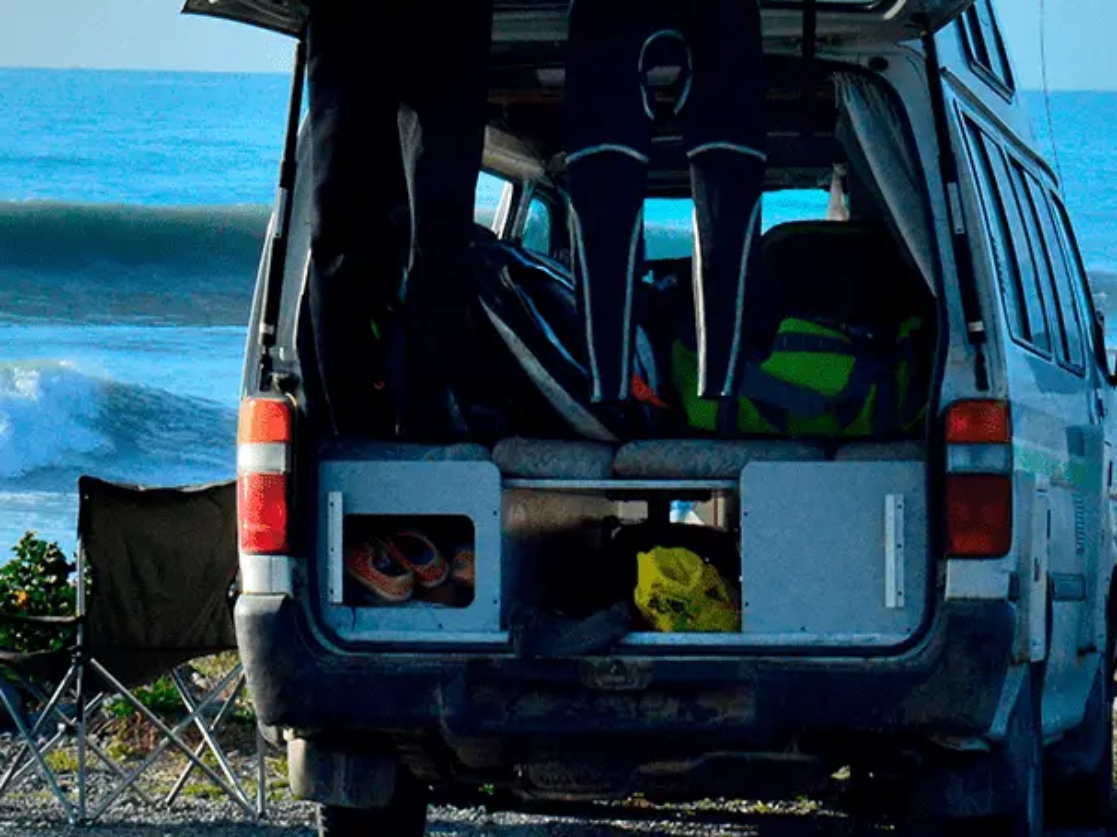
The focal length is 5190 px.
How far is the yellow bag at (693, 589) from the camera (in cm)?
973.4
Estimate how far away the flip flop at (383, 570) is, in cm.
969.5
